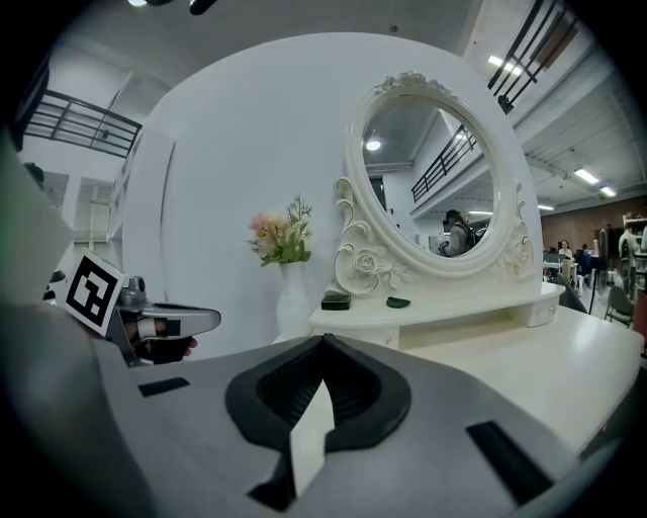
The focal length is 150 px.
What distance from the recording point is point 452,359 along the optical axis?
8.20 inches

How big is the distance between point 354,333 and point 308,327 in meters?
0.139

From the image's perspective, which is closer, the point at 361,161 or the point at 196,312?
the point at 196,312

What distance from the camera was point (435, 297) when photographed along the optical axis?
325mm

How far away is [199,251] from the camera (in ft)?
1.866

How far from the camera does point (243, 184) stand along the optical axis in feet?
1.638

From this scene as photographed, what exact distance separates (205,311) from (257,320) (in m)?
0.392

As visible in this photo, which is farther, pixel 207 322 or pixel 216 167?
pixel 216 167

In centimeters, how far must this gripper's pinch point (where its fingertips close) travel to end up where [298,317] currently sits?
27.2

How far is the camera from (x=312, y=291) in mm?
453

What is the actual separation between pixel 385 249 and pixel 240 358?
0.365 m

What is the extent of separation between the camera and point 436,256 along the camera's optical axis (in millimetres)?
327

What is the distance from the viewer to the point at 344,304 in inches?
12.65

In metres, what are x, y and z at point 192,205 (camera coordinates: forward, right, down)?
(0.575, -0.629, -0.253)

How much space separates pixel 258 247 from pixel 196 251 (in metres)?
0.477

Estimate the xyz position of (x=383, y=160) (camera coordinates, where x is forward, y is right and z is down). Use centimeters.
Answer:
(40.3, 18.1, -30.0)

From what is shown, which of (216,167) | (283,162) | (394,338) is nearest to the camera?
(394,338)

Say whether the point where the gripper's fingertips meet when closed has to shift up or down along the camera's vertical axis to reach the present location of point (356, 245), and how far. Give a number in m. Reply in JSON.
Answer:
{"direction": "up", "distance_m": 0.087}

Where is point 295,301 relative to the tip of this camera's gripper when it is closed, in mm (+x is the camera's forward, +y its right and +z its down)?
(259, -64, 54)

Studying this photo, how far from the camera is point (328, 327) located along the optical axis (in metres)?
0.272

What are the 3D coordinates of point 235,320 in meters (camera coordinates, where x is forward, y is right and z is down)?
(0.538, -0.358, 0.246)

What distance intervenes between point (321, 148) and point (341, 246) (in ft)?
1.088

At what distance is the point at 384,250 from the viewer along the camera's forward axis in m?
0.364

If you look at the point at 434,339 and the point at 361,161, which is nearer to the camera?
the point at 434,339

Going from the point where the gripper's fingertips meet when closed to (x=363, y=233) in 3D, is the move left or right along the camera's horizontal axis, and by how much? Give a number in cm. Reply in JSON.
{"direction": "right", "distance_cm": 10.5}

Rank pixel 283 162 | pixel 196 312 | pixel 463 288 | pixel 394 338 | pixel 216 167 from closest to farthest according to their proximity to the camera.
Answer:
pixel 196 312
pixel 394 338
pixel 463 288
pixel 283 162
pixel 216 167

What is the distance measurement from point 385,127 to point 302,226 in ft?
1.405
